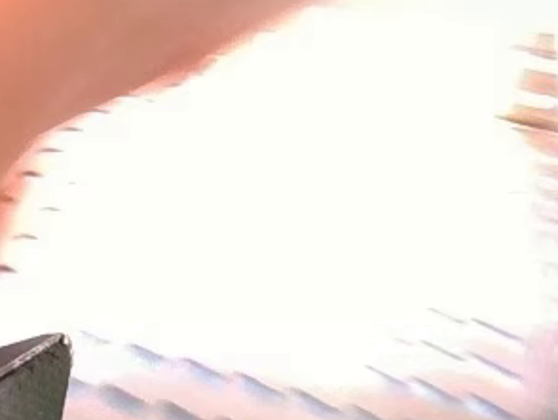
Estimate the distance from the camera to point 44,346.
[A] 6 centimetres [B] 18 centimetres [C] 9 centimetres [D] 13 centimetres
C

Could you estimate how far point 46,384 is from the camera?
[A] 2 centimetres [B] 4 centimetres [C] 6 centimetres [D] 9 centimetres
D

Point 29,384 closer than 20 centimetres to the lens?
[A] Yes [B] No
A

